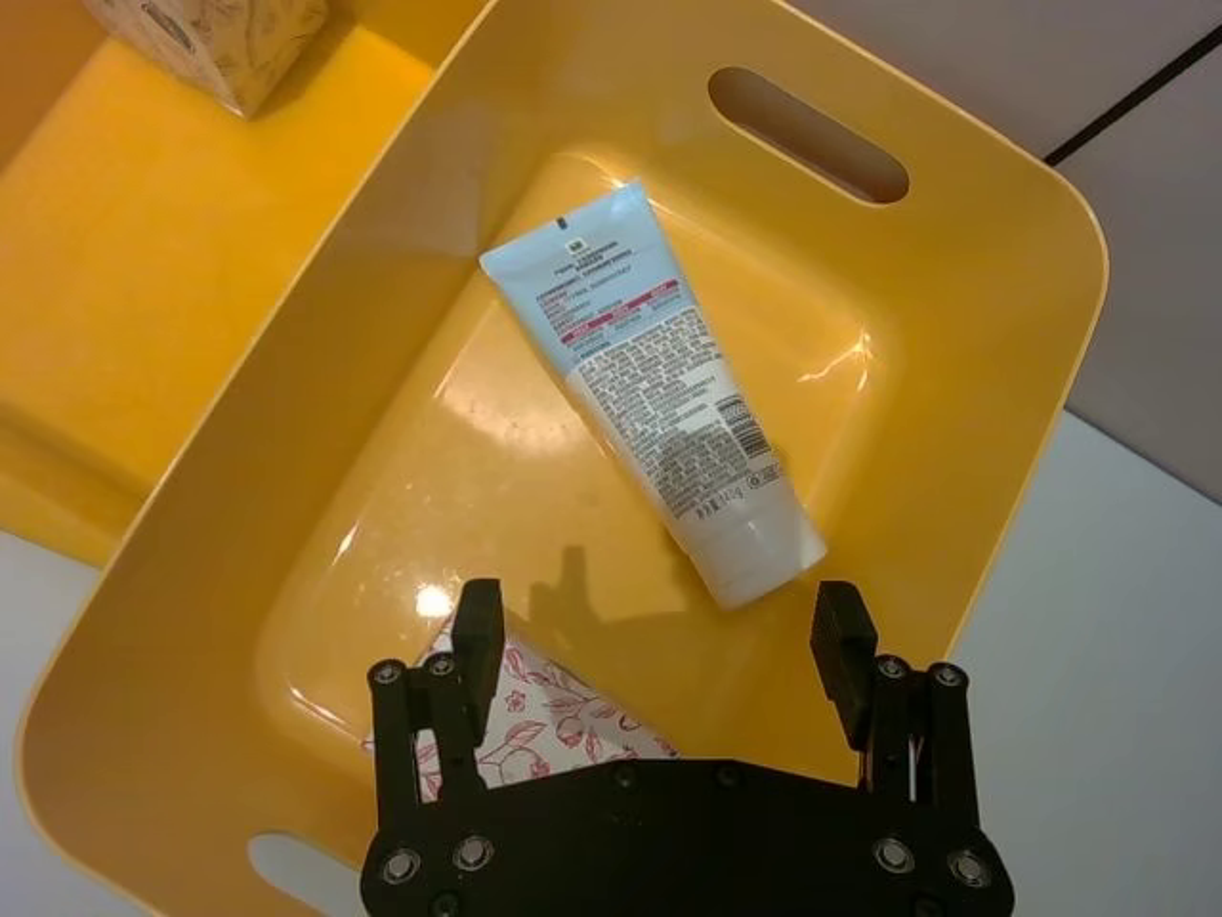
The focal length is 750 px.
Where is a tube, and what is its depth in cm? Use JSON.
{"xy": [592, 281], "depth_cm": 29.5}
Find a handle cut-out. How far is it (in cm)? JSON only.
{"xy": [749, 100], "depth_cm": 27.0}
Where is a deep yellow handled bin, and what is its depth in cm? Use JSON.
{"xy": [392, 453], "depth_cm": 31.2}
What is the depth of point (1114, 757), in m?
0.350
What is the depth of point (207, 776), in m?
0.238
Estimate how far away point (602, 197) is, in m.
0.299
